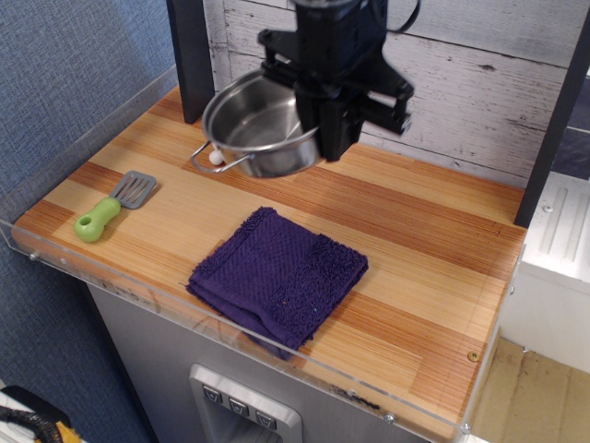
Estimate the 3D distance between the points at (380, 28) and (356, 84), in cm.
3.9
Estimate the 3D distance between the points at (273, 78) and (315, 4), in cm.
8.8
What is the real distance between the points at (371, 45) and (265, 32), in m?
0.066
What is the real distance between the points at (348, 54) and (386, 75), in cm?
2.3
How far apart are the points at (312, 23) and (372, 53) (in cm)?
4.4
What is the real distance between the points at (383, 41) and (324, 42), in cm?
4.6
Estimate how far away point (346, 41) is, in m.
0.288
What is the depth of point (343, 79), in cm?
30.0
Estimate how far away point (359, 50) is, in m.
0.303
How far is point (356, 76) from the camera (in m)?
0.300
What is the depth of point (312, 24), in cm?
28.7
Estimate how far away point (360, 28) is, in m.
0.294
